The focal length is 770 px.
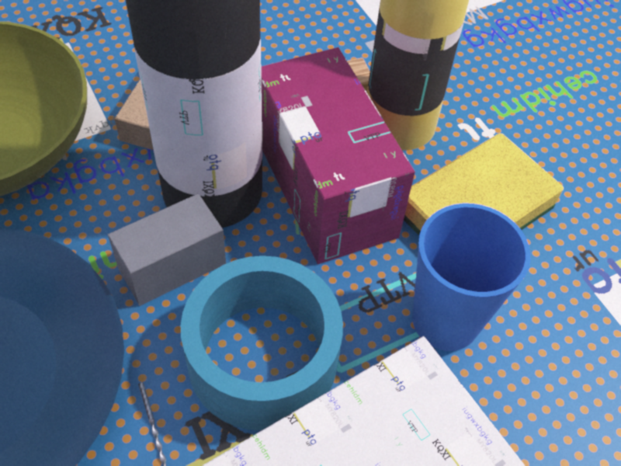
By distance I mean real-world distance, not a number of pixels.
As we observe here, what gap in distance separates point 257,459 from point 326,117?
23.4cm

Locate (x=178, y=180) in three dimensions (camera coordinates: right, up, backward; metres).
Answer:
(-0.090, 0.036, -0.522)

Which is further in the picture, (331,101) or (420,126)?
(420,126)

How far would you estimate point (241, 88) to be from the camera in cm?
46.1

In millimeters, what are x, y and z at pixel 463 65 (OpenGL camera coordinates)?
(134, 147, -673)

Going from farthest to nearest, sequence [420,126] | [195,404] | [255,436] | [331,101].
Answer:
[420,126] → [331,101] → [195,404] → [255,436]

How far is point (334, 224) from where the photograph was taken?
514mm

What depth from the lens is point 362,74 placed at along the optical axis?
0.632 metres

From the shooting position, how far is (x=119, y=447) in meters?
0.469

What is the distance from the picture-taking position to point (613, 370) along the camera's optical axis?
0.512 m

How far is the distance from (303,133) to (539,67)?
0.894 feet

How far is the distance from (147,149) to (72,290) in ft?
0.464

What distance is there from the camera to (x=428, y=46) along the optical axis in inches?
20.65

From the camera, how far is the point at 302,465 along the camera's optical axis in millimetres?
405

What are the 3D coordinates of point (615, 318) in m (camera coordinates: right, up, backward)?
(0.212, -0.060, -0.535)

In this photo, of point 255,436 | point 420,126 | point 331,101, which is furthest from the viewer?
point 420,126

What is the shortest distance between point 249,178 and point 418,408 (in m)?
0.203

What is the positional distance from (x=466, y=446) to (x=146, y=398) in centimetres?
20.0

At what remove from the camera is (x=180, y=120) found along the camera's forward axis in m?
0.470

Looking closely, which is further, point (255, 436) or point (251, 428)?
point (251, 428)

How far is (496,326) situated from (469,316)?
7.5 cm

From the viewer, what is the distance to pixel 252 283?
0.500m
